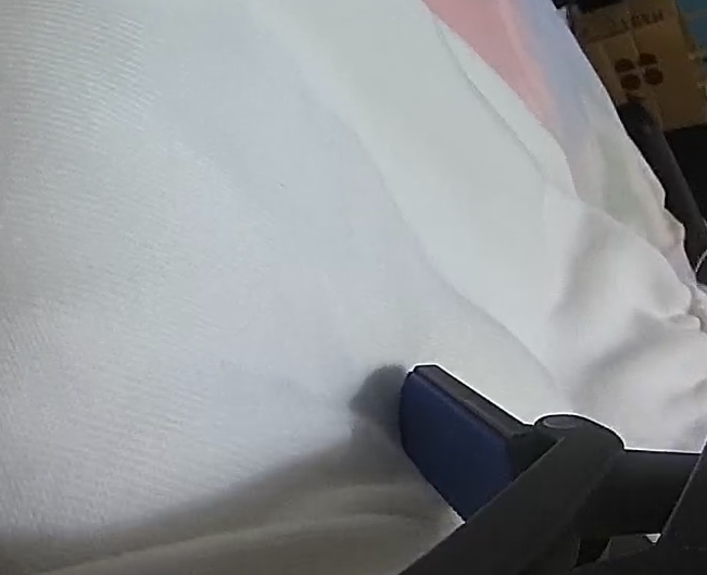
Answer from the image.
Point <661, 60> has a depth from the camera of 6.3 ft.
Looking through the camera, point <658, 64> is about 6.4 ft away.
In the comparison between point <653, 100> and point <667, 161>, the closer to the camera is point <667, 161>.
